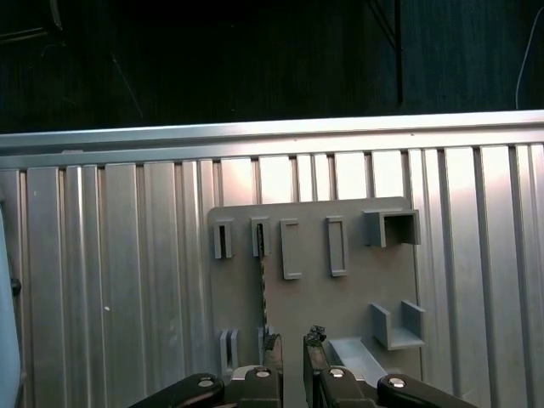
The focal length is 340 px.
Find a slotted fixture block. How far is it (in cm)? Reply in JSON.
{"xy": [406, 336], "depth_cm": 31.9}
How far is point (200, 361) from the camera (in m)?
0.34
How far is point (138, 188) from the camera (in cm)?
34.8
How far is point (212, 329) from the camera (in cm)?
34.2
